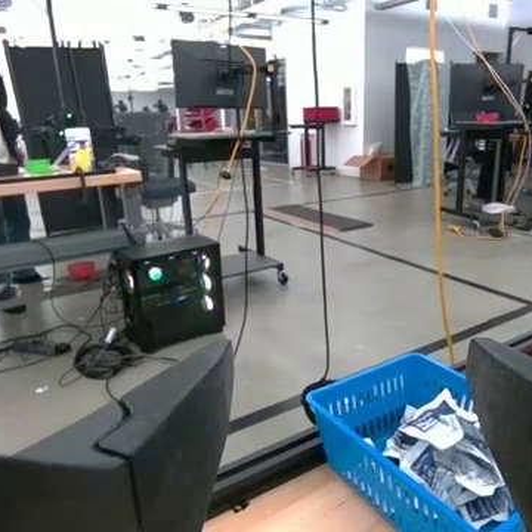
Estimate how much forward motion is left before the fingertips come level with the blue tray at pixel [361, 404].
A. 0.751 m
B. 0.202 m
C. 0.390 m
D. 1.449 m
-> B
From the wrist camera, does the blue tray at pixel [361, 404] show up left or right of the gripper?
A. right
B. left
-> A
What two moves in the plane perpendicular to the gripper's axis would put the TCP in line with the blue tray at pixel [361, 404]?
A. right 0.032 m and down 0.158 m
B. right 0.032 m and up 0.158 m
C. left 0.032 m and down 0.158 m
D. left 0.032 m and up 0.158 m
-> A
